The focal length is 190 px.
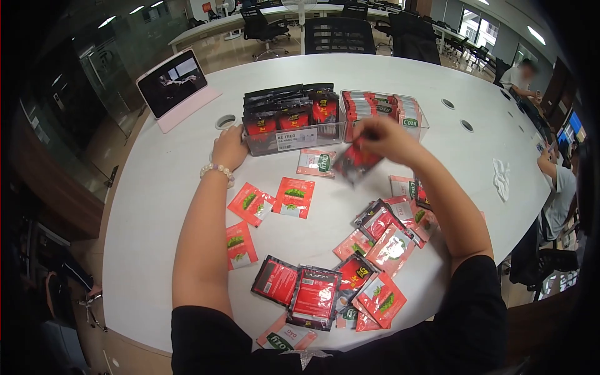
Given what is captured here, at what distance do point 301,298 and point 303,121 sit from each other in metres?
0.310

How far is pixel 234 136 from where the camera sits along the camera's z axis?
15.08 inches

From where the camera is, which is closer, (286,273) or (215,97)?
(286,273)

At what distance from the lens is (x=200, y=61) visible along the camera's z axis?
355.9 cm

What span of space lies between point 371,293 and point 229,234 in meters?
0.252

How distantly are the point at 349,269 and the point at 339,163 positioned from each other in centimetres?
18.2

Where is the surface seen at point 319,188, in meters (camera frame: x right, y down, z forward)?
(0.039, 0.002, 0.362)

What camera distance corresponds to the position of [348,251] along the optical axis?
29.2 centimetres

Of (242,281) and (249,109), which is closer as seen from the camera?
(242,281)

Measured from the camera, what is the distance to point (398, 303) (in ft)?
0.762

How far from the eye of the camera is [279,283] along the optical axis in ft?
0.883

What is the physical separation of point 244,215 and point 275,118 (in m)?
0.189

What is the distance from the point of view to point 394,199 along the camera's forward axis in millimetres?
328

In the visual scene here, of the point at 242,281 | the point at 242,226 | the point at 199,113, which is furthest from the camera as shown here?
the point at 199,113

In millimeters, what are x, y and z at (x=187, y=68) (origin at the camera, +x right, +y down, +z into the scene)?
(-410, -437, 519)

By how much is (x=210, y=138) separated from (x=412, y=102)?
0.540 metres

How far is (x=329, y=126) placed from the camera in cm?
40.3

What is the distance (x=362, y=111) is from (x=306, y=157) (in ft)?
0.515

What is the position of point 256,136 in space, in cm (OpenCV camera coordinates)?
(-8.4, -10.1, 37.0)

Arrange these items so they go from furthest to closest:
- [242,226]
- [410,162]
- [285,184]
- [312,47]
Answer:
1. [312,47]
2. [285,184]
3. [242,226]
4. [410,162]

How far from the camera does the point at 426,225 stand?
0.975 ft

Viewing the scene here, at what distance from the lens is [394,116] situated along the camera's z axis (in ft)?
1.293

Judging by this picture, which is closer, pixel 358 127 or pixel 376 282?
pixel 376 282
